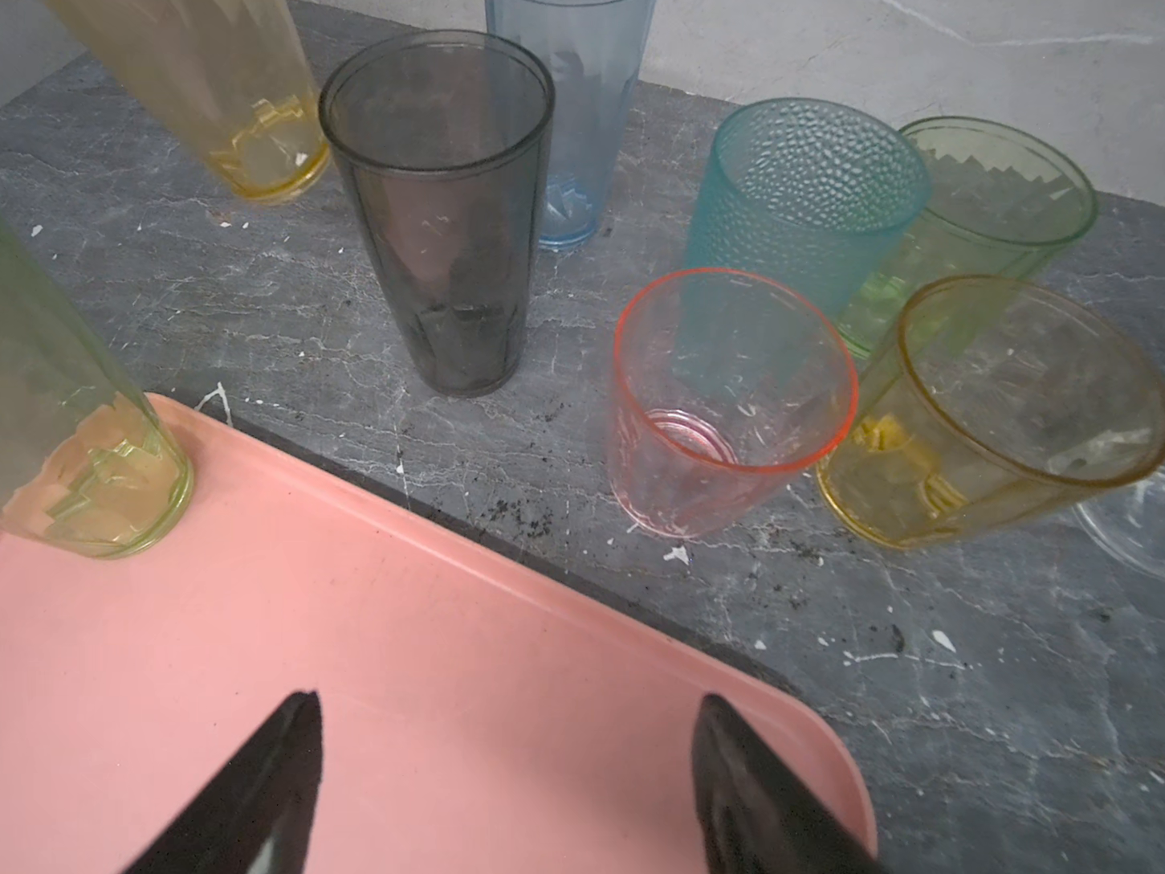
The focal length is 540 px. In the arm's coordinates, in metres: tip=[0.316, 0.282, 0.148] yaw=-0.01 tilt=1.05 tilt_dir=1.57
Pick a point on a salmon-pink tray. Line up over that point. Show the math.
Salmon-pink tray: pixel (353, 677)
Where the gripper would land: (505, 757)
Gap right in the picture ~ -0.062 m
Gap up in the picture ~ 0.027 m
Picture right, in the arm's axes = (cos(yaw), sin(yaw)) = (cos(-0.01), sin(-0.01)) = (1.000, -0.010)
Picture up, in the arm's axes = (-sin(yaw), cos(yaw)) = (0.010, 1.000)
Move = gap right * picture right + gap up * picture up = -0.062 * (1.000, -0.010) + 0.027 * (0.010, 1.000) = (-0.062, 0.028) m
New position = tip + move = (0.316, 0.282) + (-0.062, 0.028) = (0.254, 0.310) m
Distance to move = sqrt((-0.062)**2 + 0.028**2) = 0.068 m
Lined up before moving (within 0.02 m)? 0.068 >= 0.02, so no
